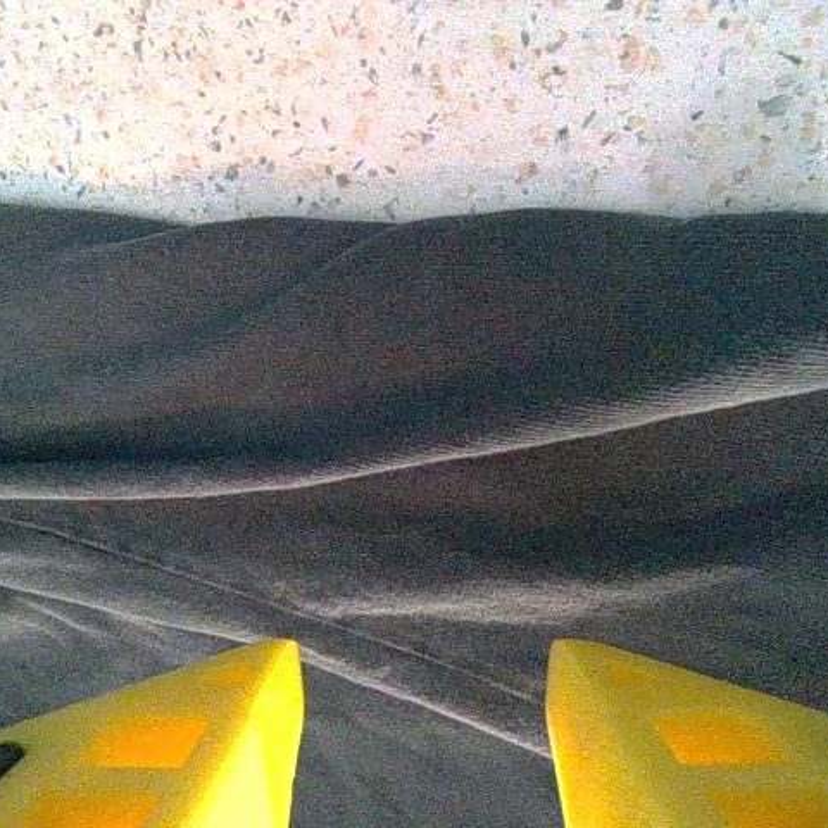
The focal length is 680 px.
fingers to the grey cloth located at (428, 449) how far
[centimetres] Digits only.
5.4
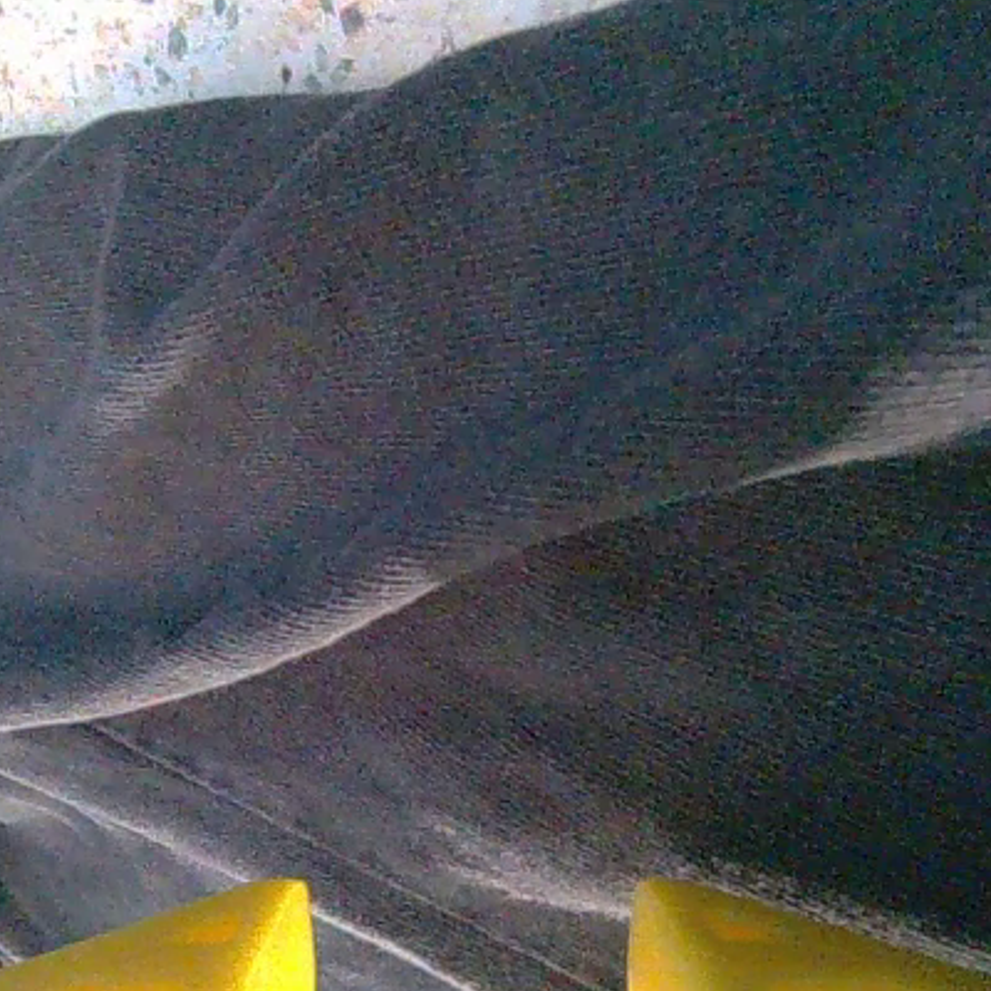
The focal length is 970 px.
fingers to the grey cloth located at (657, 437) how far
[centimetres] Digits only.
5.0
